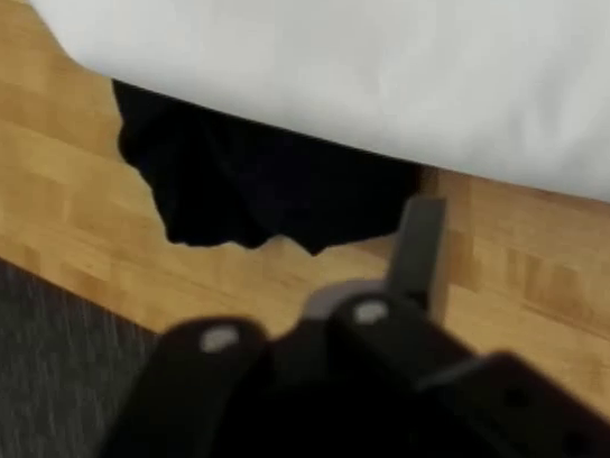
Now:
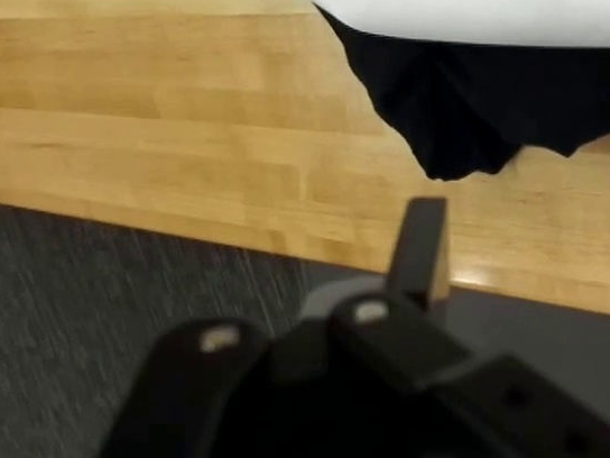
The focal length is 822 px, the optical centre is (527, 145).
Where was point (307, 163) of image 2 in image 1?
[76, 184]
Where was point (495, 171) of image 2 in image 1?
[253, 245]
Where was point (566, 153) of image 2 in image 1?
[313, 250]
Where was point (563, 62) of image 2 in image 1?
[326, 151]
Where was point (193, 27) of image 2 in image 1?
out of view
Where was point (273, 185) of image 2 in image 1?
[36, 198]
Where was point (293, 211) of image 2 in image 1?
[52, 231]
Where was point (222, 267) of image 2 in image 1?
hidden
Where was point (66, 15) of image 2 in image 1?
out of view
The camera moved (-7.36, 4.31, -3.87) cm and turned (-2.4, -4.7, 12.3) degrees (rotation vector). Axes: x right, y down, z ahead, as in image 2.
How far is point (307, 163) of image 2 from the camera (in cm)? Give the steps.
In image 1: (76, 184)
Lens distortion: small
Without the rotation = (76, 184) rotated by (2.4, 4.7, -12.3) degrees = (175, 233)
Disparity in x = 175 − 307 = -132 px
Pixels from centre = 175 − 527 = -352 px
Depth = (focal length × move right − pixels from centre × move ahead) ÷ disparity = (822 × (-7.36) − (-352) × (-3.87)) ÷ (-132) = (-6049.92 − 1362.24) ÷ (-132) = -7412.16 ÷ (-132) = 56.2 cm
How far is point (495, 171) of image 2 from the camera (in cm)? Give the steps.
In image 1: (253, 245)
Lens distortion: small
Without the rotation = (253, 245) rotated by (2.4, 4.7, -12.3) degrees = (350, 256)
Disparity in x = 350 − 495 = -145 px
Pixels from centre = 350 − 527 = -177 px
Depth = (focal length × move right − pixels from centre × move ahead) ÷ disparity = (822 × (-7.36) − (-177) × (-3.87)) ÷ (-145) = (-6049.92 − 684.99) ÷ (-145) = -6734.91 ÷ (-145) = 46.4 cm
